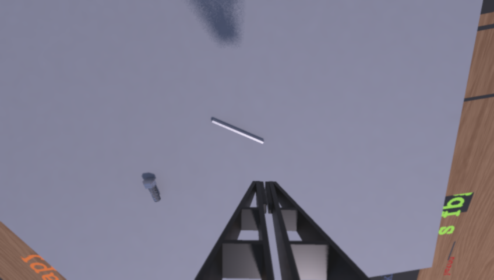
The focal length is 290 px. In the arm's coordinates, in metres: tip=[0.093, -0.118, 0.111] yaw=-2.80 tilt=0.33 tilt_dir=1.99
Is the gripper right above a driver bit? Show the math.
Driver bit: pixel (237, 130)
Where the gripper would land: (255, 104)
Gap right in the picture: about -0.011 m
Gap up in the picture: about -0.020 m
Picture right, in the arm's axes = (cos(yaw), sin(yaw)) = (cos(-2.80), sin(-2.80)) = (-0.942, -0.335)
Picture up, in the arm's axes = (-sin(yaw), cos(yaw)) = (0.335, -0.942)
Move = gap right * picture right + gap up * picture up = -0.011 * (-0.942, -0.335) + (-0.020) * (0.335, -0.942) = (0.004, 0.023) m
New position = tip + move = (0.093, -0.118) + (0.004, 0.023) = (0.097, -0.095) m
Length of the move = sqrt(0.004^2 + 0.023^2) = 0.023 m
Lined up (within 0.02 m)? 0.023 >= 0.02, so no
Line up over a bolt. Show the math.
Bolt: pixel (152, 188)
Where the gripper would land: (255, 104)
Gap right in the picture: about -0.081 m
Gap up in the picture: about -0.073 m
Picture right, in the arm's axes = (cos(yaw), sin(yaw)) = (cos(-2.80), sin(-2.80)) = (-0.942, -0.335)
Picture up, in the arm's axes = (-sin(yaw), cos(yaw)) = (0.335, -0.942)
Move = gap right * picture right + gap up * picture up = -0.081 * (-0.942, -0.335) + (-0.073) * (0.335, -0.942) = (0.052, 0.096) m
New position = tip + move = (0.093, -0.118) + (0.052, 0.096) = (0.145, -0.022) m
Length of the move = sqrt(0.052^2 + 0.096^2) = 0.109 m
Lined up before moving (within 0.02 m)? 0.109 >= 0.02, so no
